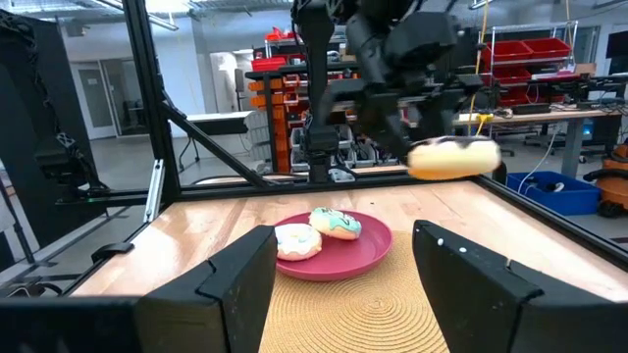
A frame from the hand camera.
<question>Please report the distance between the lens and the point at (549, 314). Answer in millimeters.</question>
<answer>52 millimeters</answer>
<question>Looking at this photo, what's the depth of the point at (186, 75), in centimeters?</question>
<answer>457.1 centimeters</answer>
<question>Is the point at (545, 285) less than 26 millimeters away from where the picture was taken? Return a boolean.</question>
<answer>False</answer>
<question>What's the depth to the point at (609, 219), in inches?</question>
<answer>83.3 inches</answer>
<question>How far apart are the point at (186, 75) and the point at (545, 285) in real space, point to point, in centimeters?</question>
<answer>511.7 centimeters</answer>
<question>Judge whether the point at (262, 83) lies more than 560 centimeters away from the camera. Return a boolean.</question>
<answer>False</answer>
